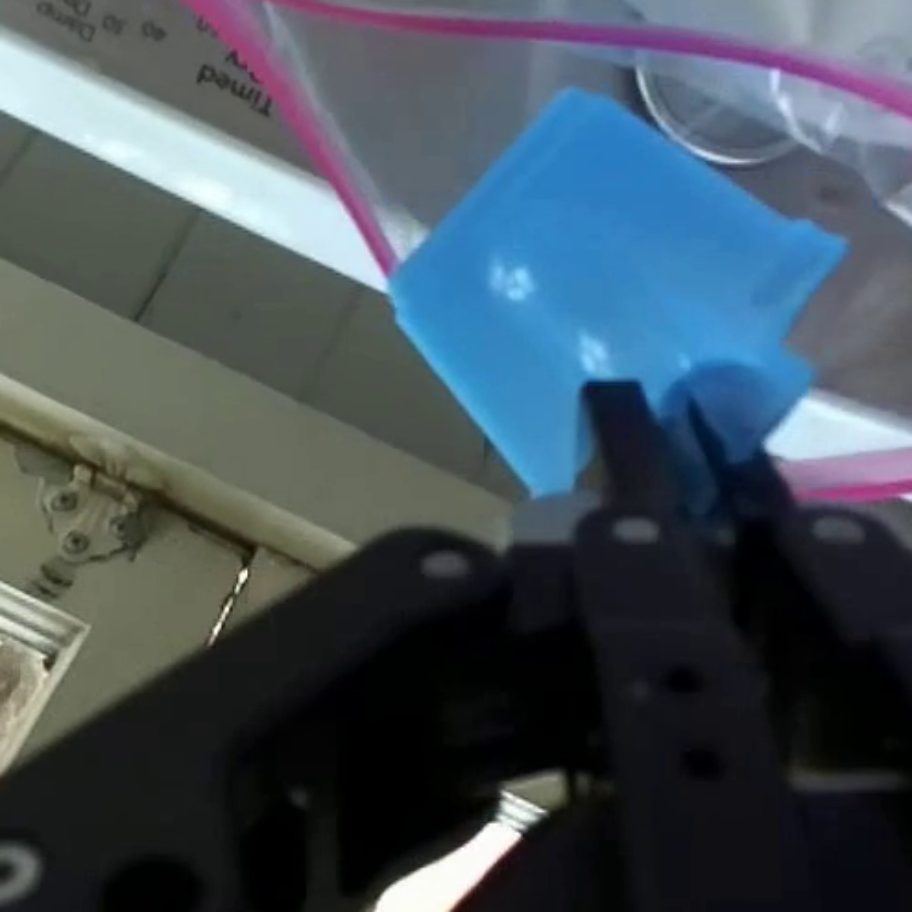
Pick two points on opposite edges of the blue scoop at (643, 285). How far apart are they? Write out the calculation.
Actual size: about 4.6 cm
Edge pixels: (497, 449), (734, 185)
Size in pixels = sqrt((734 - 497)^2 + (449 - 185)^2) = 355 px
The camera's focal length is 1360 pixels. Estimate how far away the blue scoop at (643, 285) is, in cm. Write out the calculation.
Depth = focal length * actual size / size in pixels = 1360 * 4.6 / 355 = 17.6 cm
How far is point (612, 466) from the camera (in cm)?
14.6
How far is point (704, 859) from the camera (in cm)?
7.7
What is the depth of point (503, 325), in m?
0.18
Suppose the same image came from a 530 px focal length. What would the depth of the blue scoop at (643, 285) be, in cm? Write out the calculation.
Depth = focal length * actual size / size in pixels = 530 * 4.6 / 355 = 6.9 cm
